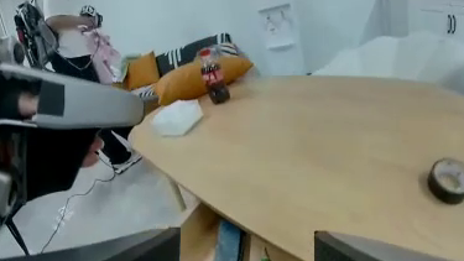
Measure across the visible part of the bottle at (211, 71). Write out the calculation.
True size: about 15.3 cm
Edges: (204, 50), (221, 101)
Size in the image = sqrt((221 - 204)^2 + (101 - 50)^2) = 54 px
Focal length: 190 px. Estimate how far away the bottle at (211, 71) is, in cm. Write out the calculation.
Distance = focal length * true size / size in the image = 190 * 15.3 / 54 = 53.8 cm
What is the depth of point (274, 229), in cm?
19.6
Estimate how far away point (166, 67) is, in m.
1.99
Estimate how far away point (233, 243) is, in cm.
28.0
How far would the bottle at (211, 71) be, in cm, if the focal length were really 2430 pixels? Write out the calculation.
Distance = focal length * true size / size in the image = 2430 * 15.3 / 54 = 688.5 cm
